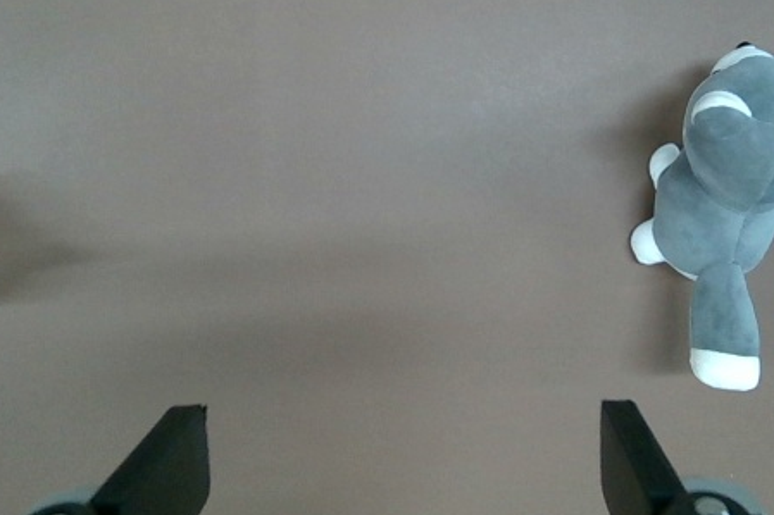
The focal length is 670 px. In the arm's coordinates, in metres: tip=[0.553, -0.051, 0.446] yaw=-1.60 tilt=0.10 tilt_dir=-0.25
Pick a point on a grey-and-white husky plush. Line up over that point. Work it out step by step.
Grey-and-white husky plush: pixel (767, 130)
Spot straight below the gripper: (422, 226)
Offset right in the picture: about 0.250 m
Offset up in the picture: about 0.080 m
Picture right, in the arm's axes = (cos(yaw), sin(yaw)) = (cos(-1.60), sin(-1.60)) = (-0.029, -1.000)
Picture up, in the arm's axes = (-sin(yaw), cos(yaw)) = (1.000, -0.029)
Move = offset right * picture right + offset up * picture up = 0.250 * (-0.029, -1.000) + 0.080 * (1.000, -0.029) = (0.073, -0.252) m
New position = tip + move = (0.553, -0.051) + (0.073, -0.252) = (0.626, -0.303) m
Length of the move = sqrt(0.073^2 + (-0.252)^2) = 0.262 m
Lined up to begin with (within 0.02 m)? 0.262 >= 0.02, so no
